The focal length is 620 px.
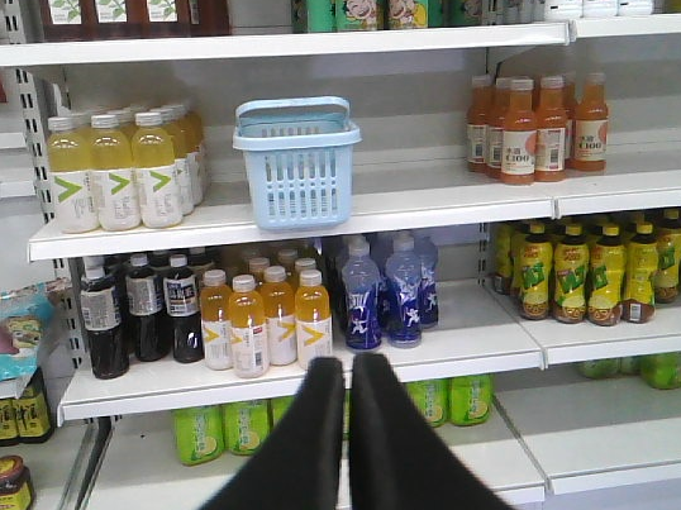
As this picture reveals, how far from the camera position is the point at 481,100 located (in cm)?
127.3

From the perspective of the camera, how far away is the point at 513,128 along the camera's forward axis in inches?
45.77

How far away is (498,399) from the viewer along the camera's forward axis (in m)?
1.475

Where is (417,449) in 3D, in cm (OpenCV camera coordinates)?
(1.0, 2.6, 8.3)

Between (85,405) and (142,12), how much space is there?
2.173 ft

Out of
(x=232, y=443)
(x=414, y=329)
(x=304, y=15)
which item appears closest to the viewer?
(x=304, y=15)

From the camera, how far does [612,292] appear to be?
48.80 inches

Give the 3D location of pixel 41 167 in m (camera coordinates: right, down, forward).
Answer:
(-0.597, -0.175, 1.256)

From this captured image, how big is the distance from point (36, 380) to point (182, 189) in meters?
0.638

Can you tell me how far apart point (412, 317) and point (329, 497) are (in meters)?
1.141

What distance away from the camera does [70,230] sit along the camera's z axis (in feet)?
3.326

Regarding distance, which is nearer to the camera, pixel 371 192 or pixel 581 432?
pixel 371 192

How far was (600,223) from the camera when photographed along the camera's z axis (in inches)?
48.51

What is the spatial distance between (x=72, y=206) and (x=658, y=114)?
1.254 m

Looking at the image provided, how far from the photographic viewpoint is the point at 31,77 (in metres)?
1.210

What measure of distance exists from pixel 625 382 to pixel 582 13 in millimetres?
891

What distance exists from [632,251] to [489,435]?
19.37 inches

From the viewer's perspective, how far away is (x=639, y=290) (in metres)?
1.244

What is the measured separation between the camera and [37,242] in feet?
3.243

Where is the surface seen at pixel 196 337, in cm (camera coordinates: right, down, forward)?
(-27.2, 15.6, 119.0)

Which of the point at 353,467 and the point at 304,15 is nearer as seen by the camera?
the point at 353,467

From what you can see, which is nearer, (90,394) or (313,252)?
(90,394)

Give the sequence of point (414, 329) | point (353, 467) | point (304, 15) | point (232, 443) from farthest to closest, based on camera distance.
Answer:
point (232, 443) → point (414, 329) → point (304, 15) → point (353, 467)
